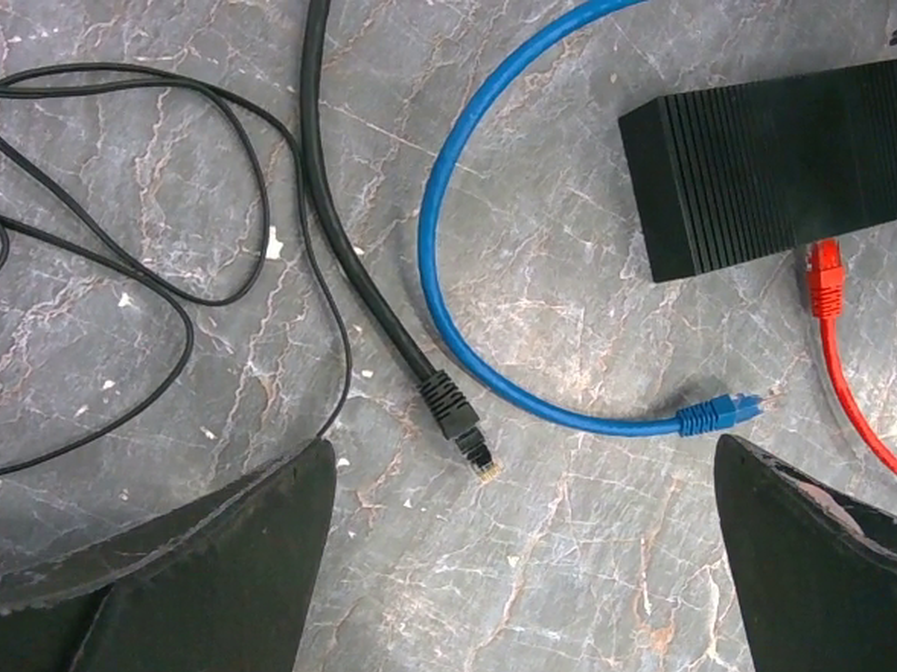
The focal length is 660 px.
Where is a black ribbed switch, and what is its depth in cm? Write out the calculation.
Pixel: (782, 163)
Endpoints: (772, 80), (807, 243)
Size in pixels = sqrt((807 - 772)**2 + (243 - 80)**2) = 167 px
Actual size ~ 6.3 cm
Depth = focal length * actual size / size in pixels = 660 * 6.3 / 167 = 24.9 cm
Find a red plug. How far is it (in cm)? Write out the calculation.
Pixel: (826, 273)
Endpoints: (826, 240), (826, 319)
Size in pixels = 319 - 240 = 79 px
Actual size ~ 3.3 cm
Depth = focal length * actual size / size in pixels = 660 * 3.3 / 79 = 27.6 cm
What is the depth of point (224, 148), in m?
0.209
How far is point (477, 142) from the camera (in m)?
0.238
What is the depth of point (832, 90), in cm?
26.0
